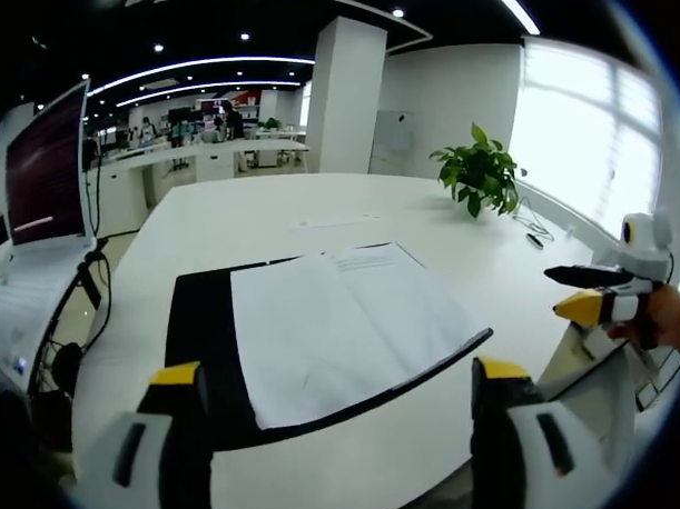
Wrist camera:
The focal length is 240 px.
| lens-to-spot at (411, 163) distance (centimetres) | 302.8 |
| the spot at (370, 447) camera range (centimetres) | 17.9 |
| the folder at (204, 335) observed depth (centimetres) | 27.5 |
| viewer distance to the spot at (392, 89) (centimetres) | 301.9 |
| the spot at (392, 178) distance from lens (centimetres) | 126.3 |
| estimated 3D distance, the spot at (411, 163) to the folder at (204, 335) (centimetres) | 330.8 |
| Euclidean the spot at (392, 178)–the spot at (392, 89) (centimetres) | 288.4 |
| the spot at (348, 449) depth (from camera) (centimetres) | 17.6 |
